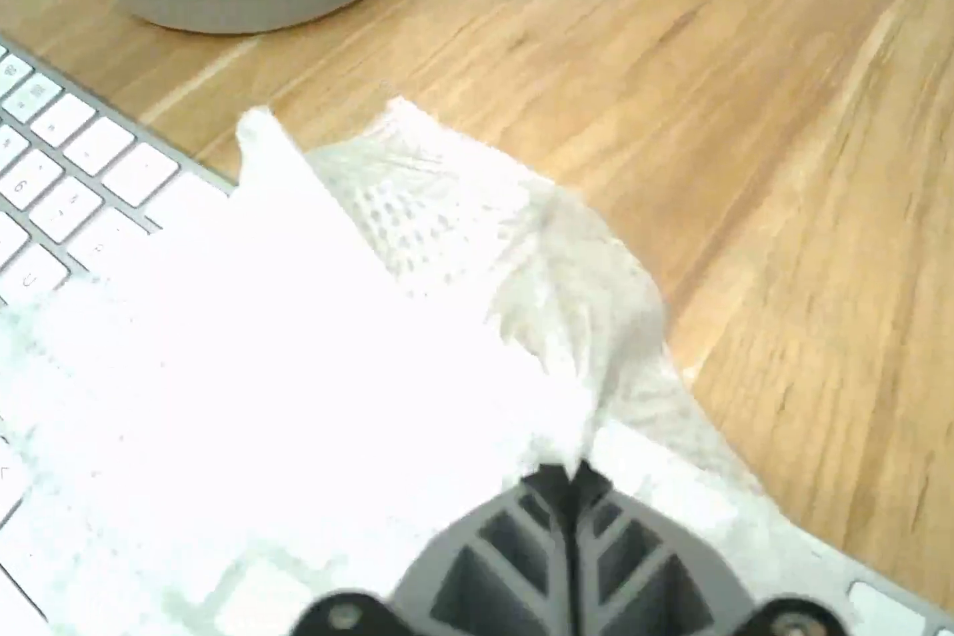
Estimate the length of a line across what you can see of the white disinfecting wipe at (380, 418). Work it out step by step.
Real size ≈ 15.2 cm
Opposite edges: (3, 564), (662, 310)
Apparent size = √((662 - 3)² + (564 - 310)²) = 706 px
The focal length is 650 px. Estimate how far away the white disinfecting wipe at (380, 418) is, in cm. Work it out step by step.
Depth = focal length · real size / apparent size = 650 · 15.2 / 706 = 14.0 cm
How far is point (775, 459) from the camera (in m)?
0.139
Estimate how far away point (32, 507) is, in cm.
11.6
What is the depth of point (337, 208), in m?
0.162
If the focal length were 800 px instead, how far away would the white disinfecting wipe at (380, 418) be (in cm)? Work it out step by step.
Depth = focal length · real size / apparent size = 800 · 15.2 / 706 = 17.2 cm
